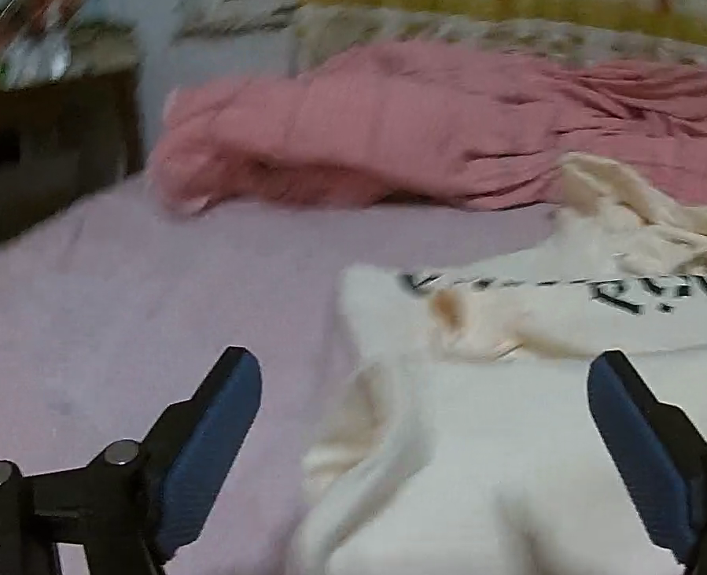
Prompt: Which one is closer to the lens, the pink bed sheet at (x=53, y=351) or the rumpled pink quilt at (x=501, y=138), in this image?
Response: The pink bed sheet.

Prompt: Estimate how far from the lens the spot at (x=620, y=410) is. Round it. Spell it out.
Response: Nine centimetres.

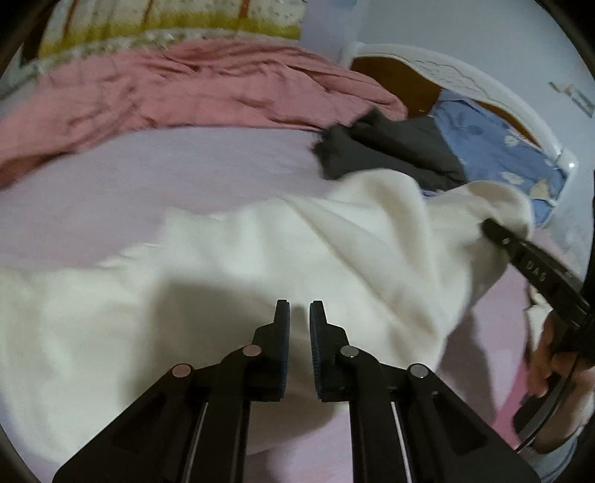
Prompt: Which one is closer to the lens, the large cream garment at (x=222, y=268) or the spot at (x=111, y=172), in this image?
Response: The large cream garment at (x=222, y=268).

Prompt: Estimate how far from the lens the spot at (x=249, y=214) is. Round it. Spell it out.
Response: Sixteen centimetres.

